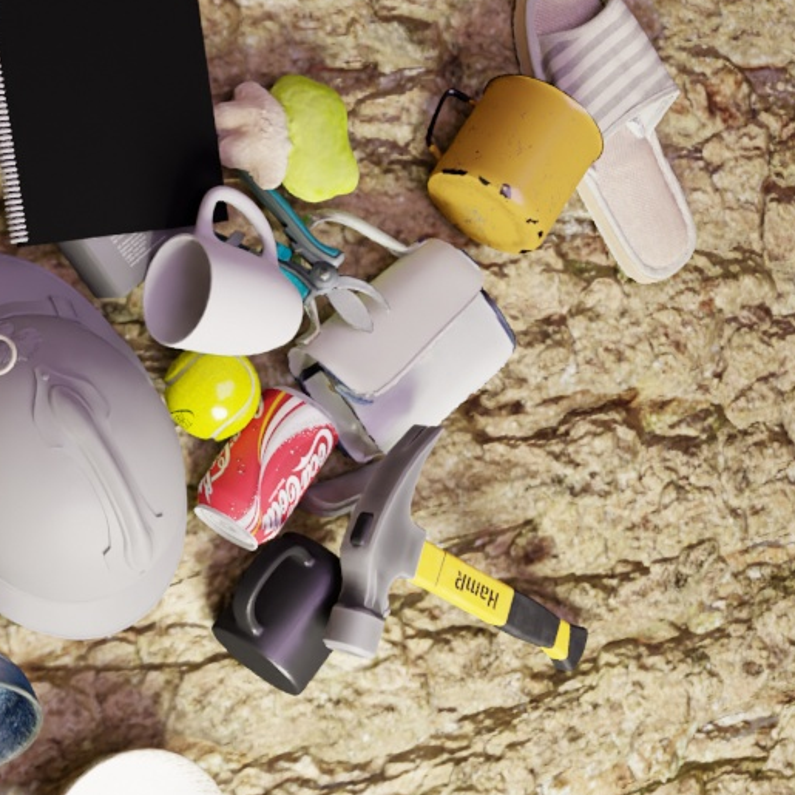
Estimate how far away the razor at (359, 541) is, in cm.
105.0
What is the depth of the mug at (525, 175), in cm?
105.6
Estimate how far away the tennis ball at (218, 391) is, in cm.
96.0
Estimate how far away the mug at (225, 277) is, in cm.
91.8
